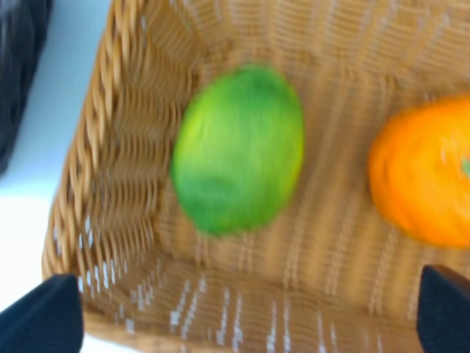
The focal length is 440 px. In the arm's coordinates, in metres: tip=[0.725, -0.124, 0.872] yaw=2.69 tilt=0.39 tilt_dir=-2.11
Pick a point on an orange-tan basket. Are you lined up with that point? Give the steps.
Orange-tan basket: at (118, 184)
Where the gripper would land: (233, 233)
Gap right in the image: about -0.055 m
Gap up in the image: about 0.029 m
Image right, in the arm's axes = (cos(yaw), sin(yaw)) = (cos(2.69), sin(2.69)) = (-0.900, 0.436)
Image up, in the arm's axes = (-sin(yaw), cos(yaw)) = (-0.436, -0.900)
Move = gap right * image right + gap up * image up = -0.055 * (-0.900, 0.436) + 0.029 * (-0.436, -0.900) = (0.037, -0.050) m
Target = tip + move = (0.725, -0.124) + (0.037, -0.050) = (0.762, -0.174) m
Length of the move = sqrt(0.037^2 + (-0.050)^2) = 0.062 m
Lined up (within 0.02 m)? 0.062 >= 0.02, so no
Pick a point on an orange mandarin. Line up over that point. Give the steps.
Orange mandarin: at (426, 173)
Where the gripper would land: (233, 233)
Gap right in the image: about 0.081 m
Gap up in the image: about 0.033 m
Image right, in the arm's axes = (cos(yaw), sin(yaw)) = (cos(2.69), sin(2.69)) = (-0.900, 0.436)
Image up, in the arm's axes = (-sin(yaw), cos(yaw)) = (-0.436, -0.900)
Move = gap right * image right + gap up * image up = 0.081 * (-0.900, 0.436) + 0.033 * (-0.436, -0.900) = (-0.087, 0.006) m
Target = tip + move = (0.725, -0.124) + (-0.087, 0.006) = (0.638, -0.118) m
Length of the move = sqrt((-0.087)^2 + 0.006^2) = 0.087 m
Lined up before the move (within 0.02 m)? 0.087 >= 0.02, so no
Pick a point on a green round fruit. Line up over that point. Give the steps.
Green round fruit: at (239, 147)
Where the gripper would land: (233, 233)
Gap right in the image: about 0.001 m
Gap up in the image: about 0.045 m
Image right, in the arm's axes = (cos(yaw), sin(yaw)) = (cos(2.69), sin(2.69)) = (-0.900, 0.436)
Image up, in the arm's axes = (-sin(yaw), cos(yaw)) = (-0.436, -0.900)
Move = gap right * image right + gap up * image up = 0.001 * (-0.900, 0.436) + 0.045 * (-0.436, -0.900) = (-0.021, -0.040) m
Target = tip + move = (0.725, -0.124) + (-0.021, -0.040) = (0.704, -0.164) m
Length of the move = sqrt((-0.021)^2 + (-0.040)^2) = 0.045 m
Lined up before the move (within 0.02 m)? 0.045 >= 0.02, so no
